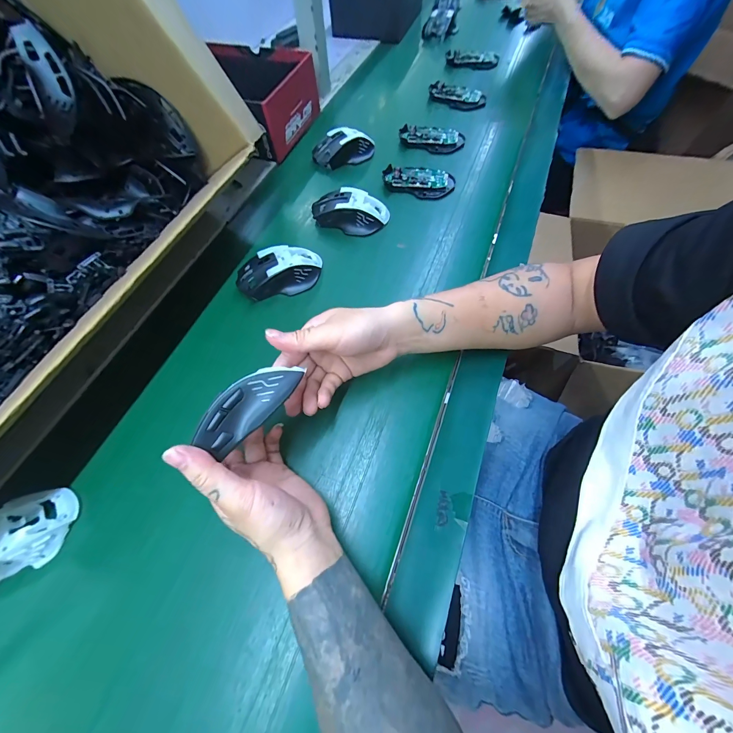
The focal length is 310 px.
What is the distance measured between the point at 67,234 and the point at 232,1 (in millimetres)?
793

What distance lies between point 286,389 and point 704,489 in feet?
0.936

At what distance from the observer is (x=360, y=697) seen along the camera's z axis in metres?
0.194

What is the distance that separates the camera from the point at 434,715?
0.203m

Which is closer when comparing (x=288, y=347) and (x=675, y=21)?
(x=288, y=347)

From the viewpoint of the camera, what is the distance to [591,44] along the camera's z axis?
1.856ft

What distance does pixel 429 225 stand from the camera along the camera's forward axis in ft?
1.535

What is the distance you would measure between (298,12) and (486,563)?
927mm

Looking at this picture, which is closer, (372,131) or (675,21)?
(675,21)

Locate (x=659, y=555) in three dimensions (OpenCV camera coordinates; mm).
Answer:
(186, 120, 196)

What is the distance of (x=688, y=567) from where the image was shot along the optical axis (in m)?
0.171

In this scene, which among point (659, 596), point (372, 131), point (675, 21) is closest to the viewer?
point (659, 596)

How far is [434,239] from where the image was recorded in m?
0.461

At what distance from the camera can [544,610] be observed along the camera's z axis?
1.122 feet

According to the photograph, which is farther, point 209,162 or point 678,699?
point 209,162

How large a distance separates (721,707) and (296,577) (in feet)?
0.731

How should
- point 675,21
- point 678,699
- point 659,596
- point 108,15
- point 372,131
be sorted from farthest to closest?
1. point 372,131
2. point 675,21
3. point 108,15
4. point 659,596
5. point 678,699

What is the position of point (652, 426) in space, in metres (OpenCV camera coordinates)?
(0.213, 0.045, 0.229)

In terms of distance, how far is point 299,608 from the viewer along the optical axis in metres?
0.212

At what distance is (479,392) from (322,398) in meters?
0.183

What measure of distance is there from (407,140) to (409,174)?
0.352 ft

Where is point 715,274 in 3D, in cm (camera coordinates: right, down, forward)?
(22.0, -5.8, 19.4)

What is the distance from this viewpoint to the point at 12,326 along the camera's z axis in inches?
11.31
